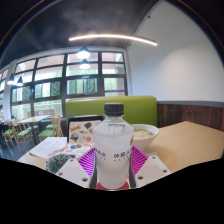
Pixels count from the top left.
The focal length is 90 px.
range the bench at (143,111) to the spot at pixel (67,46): 337 centimeters
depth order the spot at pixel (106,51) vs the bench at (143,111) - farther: The spot at pixel (106,51)
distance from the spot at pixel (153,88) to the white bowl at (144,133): 153 centimeters
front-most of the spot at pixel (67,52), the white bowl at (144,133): The white bowl at (144,133)
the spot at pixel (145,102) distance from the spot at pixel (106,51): 278 centimeters
